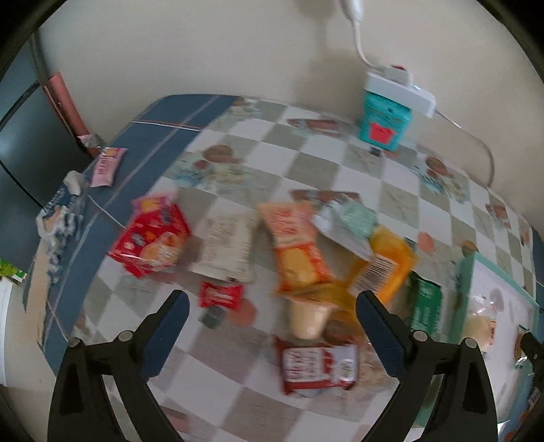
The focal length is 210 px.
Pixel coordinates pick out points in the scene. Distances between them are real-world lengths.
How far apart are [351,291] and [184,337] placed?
6.80 inches

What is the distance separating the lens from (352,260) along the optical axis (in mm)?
218

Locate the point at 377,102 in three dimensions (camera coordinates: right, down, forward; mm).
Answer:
(161, -197, 240)

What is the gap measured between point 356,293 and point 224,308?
13.0 cm

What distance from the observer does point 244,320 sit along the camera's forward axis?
0.20 m

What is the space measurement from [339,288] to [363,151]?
9.39 inches

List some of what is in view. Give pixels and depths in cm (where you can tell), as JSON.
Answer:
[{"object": "teal box", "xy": [386, 128], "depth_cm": 26.4}, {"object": "pink packet", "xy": [107, 167], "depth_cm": 28.7}, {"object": "orange packet", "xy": [298, 252], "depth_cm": 19.0}, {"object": "crumpled wrapper", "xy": [60, 211]}, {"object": "red bag", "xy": [151, 241], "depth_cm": 18.2}]

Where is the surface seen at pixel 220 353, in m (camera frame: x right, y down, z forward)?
(-0.051, 0.120, 0.180)

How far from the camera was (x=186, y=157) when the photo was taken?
31.0cm

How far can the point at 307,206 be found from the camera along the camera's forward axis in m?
0.22

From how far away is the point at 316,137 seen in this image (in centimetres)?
31.9

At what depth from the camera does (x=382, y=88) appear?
8.82 inches

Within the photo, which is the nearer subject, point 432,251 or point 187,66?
point 432,251

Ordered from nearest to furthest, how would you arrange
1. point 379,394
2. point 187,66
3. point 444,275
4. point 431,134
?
point 379,394, point 444,275, point 431,134, point 187,66

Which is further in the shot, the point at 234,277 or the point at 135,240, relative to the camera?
the point at 234,277

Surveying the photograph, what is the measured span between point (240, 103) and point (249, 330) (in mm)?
420

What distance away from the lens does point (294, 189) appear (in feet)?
0.87

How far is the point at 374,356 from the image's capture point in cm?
16.9
